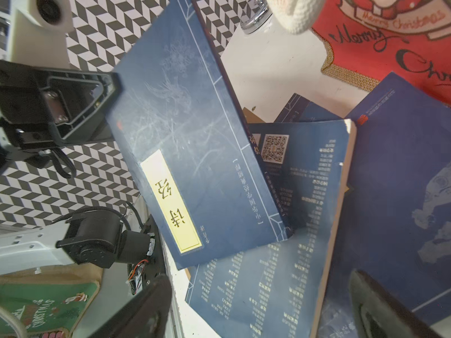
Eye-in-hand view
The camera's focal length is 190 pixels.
If you stood facing the lens, would the navy book at pixel x=255, y=292 be on your right compared to the blue book at pixel x=176, y=120? No
If the navy book at pixel x=255, y=292 and the blue book at pixel x=176, y=120 were packed into a tray keeping their left-to-right order from the photo, which end would the navy book at pixel x=255, y=292 go in, right or left? Right
